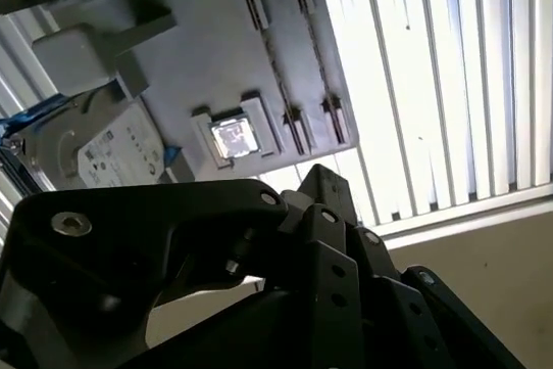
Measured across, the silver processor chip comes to 4 centimetres.
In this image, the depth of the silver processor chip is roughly 36 centimetres.
